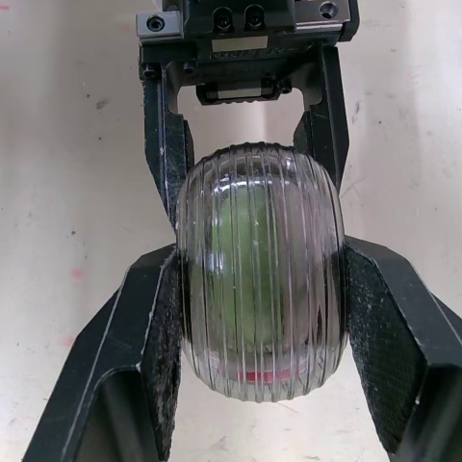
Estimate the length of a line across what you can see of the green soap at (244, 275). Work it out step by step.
Real size ≈ 3.7 cm
Edges: (238, 189), (250, 345)
Size in pixels = √((250 - 238)² + (345 - 189)²) = 156 px
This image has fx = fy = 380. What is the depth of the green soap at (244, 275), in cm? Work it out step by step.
Distance from the camera = focal length × real size / size in pixels = 380 × 3.7 / 156 = 9.0 cm
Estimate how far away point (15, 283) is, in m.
0.200
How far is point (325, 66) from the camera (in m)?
0.129
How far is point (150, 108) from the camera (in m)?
0.129
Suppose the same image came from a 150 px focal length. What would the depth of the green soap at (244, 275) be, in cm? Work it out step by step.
Distance from the camera = focal length × real size / size in pixels = 150 × 3.7 / 156 = 3.6 cm
